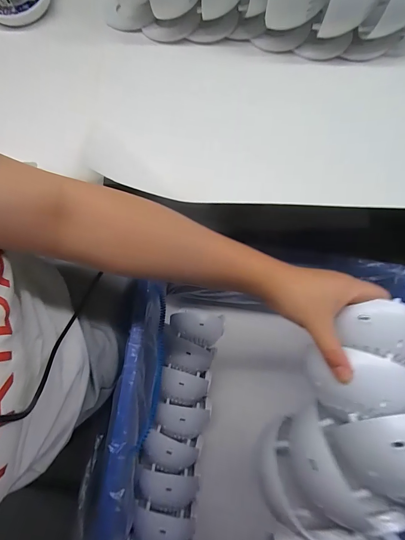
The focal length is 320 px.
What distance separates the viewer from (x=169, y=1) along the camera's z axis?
1.207 ft

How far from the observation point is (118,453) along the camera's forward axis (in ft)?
1.398

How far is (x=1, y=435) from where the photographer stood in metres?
0.233

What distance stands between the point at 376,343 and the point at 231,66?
38.3 centimetres

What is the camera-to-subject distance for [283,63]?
42.1 cm

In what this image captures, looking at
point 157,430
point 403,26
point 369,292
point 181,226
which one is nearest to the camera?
point 181,226

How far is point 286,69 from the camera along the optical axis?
0.425m

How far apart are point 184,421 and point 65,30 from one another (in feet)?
2.164

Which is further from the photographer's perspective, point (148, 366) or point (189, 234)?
point (148, 366)

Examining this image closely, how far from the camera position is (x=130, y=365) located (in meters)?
0.454

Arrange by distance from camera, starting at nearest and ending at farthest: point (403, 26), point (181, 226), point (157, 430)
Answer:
1. point (181, 226)
2. point (403, 26)
3. point (157, 430)

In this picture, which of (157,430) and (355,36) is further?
(157,430)

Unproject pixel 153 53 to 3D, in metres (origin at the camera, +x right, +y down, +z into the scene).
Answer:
(-0.073, -0.312, 0.419)

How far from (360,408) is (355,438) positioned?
26 millimetres

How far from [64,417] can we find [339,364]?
312 millimetres

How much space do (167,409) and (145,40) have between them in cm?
60.1

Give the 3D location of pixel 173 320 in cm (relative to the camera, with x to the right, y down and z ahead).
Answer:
(-6.4, 9.3, 65.3)

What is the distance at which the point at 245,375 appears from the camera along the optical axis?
0.755 m

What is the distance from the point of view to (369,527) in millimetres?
330

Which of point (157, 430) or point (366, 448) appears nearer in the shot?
point (366, 448)

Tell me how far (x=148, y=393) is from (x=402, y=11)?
0.581 meters

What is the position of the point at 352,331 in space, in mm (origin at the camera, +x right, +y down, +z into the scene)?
(140, 55, 346)

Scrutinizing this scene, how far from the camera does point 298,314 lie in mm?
330
